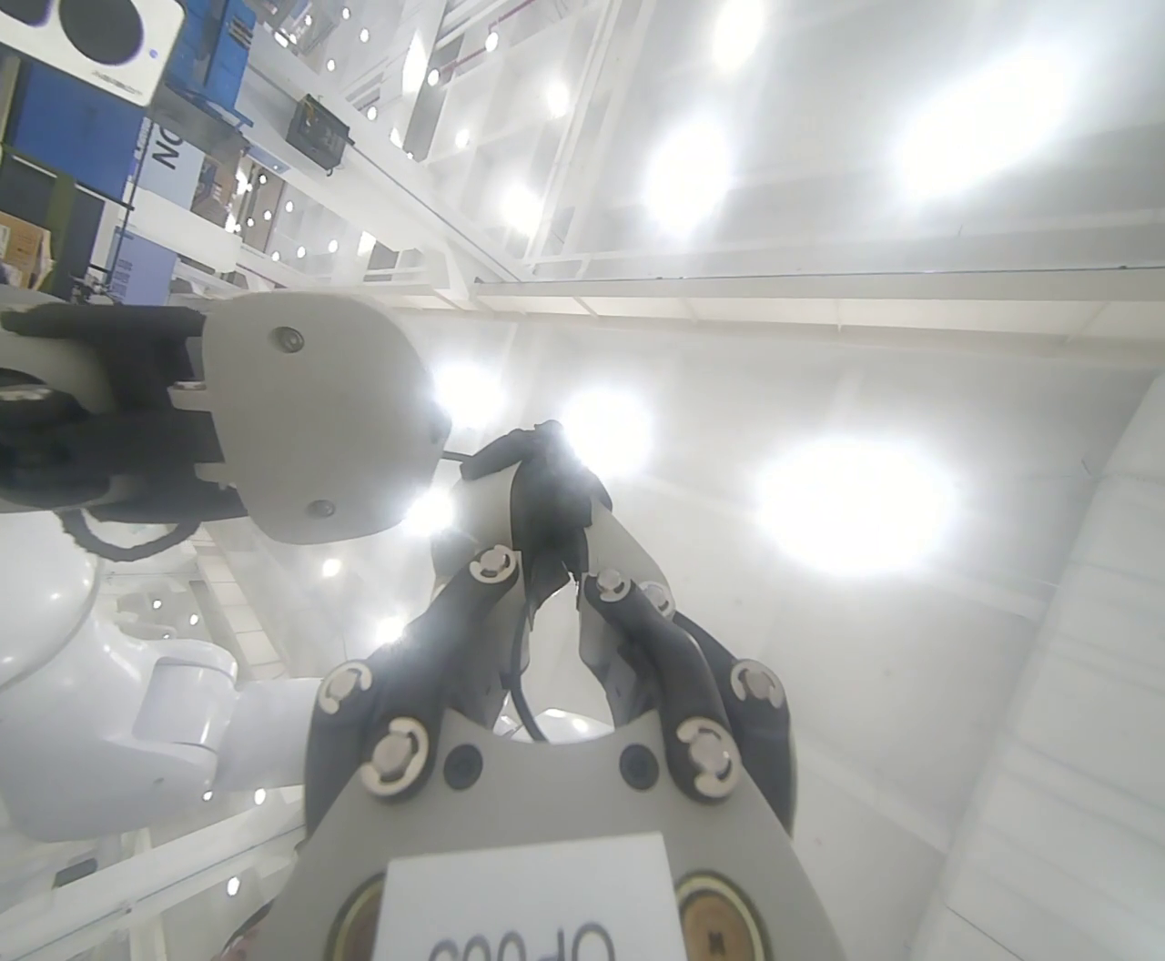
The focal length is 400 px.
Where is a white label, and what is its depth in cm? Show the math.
Position in the image: (601, 899)
Endpoints: (383, 897), (674, 897)
Apparent size = 674 - 383 = 291 px
Real size ≈ 3.7 cm
Distance = focal length * real size / apparent size = 400 * 3.7 / 291 = 5.1 cm
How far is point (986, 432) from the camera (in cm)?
376.7
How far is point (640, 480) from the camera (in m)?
4.968
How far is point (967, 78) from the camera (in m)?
3.154
